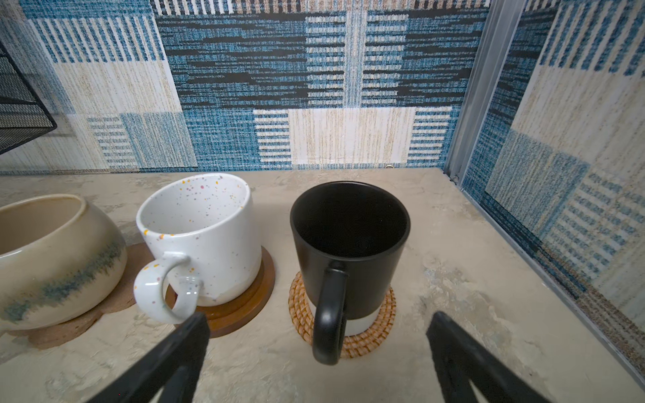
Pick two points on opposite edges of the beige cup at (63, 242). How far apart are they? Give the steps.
Physical size ≈ 10.9 cm
Edges: (63, 194), (63, 321)
Apparent size = 321 - 194 = 127 px
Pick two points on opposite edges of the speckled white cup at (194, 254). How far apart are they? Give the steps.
Physical size ≈ 11.3 cm
Edges: (180, 180), (204, 305)
Apparent size = √((204 - 180)² + (305 - 180)²) = 127 px
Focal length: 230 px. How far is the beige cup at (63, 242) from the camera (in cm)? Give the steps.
Distance from the camera = focal length × physical size / apparent size = 230 × 10.9 / 127 = 19.7 cm
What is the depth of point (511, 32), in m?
0.356
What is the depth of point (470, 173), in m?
0.470
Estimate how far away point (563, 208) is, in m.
0.287
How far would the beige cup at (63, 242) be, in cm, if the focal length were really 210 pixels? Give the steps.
Distance from the camera = focal length × physical size / apparent size = 210 × 10.9 / 127 = 18.0 cm
